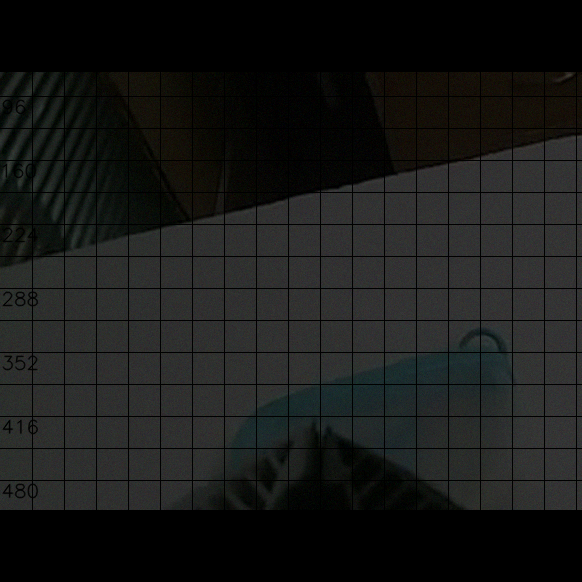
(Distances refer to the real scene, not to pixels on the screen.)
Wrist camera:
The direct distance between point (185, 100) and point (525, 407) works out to 1.05m.
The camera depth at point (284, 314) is 0.49m.
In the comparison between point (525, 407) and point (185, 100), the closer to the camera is point (525, 407).
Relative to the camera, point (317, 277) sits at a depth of 0.50m.
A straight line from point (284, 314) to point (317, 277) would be 0.03m long.
